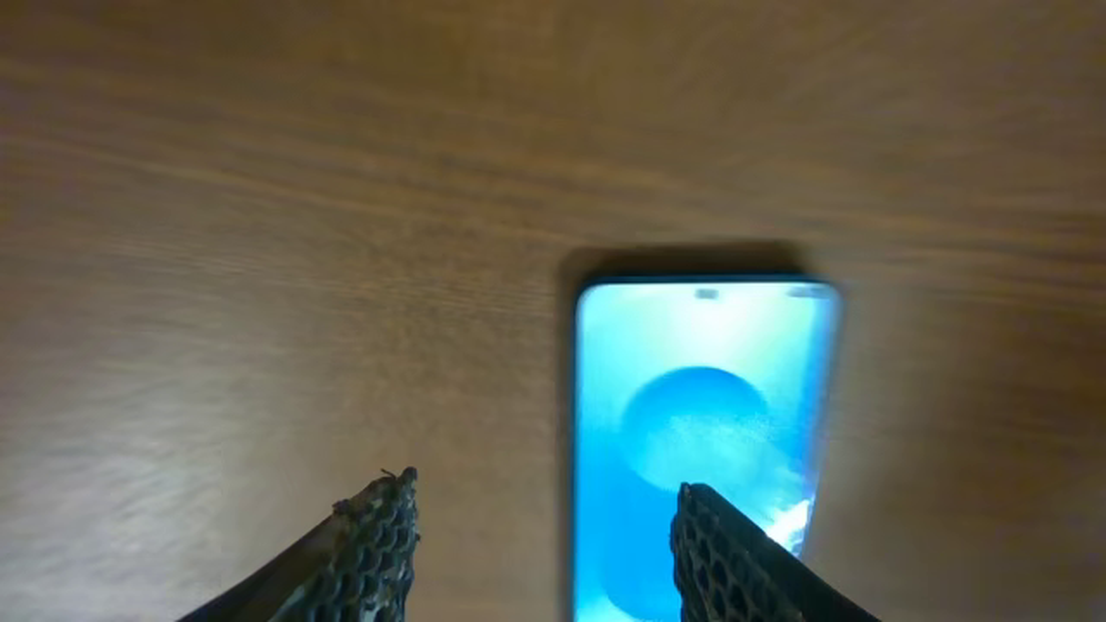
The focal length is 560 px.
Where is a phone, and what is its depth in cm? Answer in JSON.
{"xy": [704, 351], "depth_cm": 16.1}
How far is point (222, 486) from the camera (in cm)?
17.9
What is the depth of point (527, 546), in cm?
19.2
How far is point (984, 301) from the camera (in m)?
0.167
